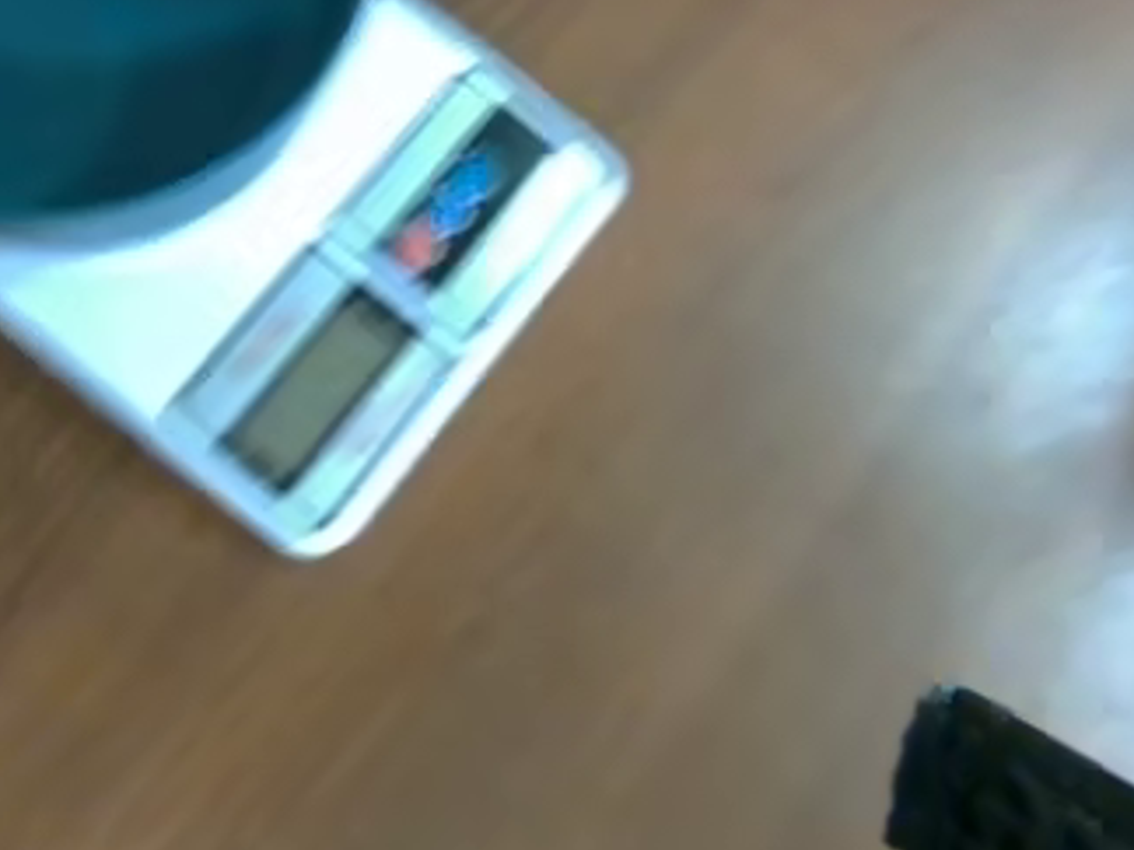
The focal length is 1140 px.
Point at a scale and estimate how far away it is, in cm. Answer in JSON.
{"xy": [278, 337], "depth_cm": 32.6}
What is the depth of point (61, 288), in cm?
32.2
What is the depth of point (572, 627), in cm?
33.2
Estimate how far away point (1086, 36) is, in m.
0.406
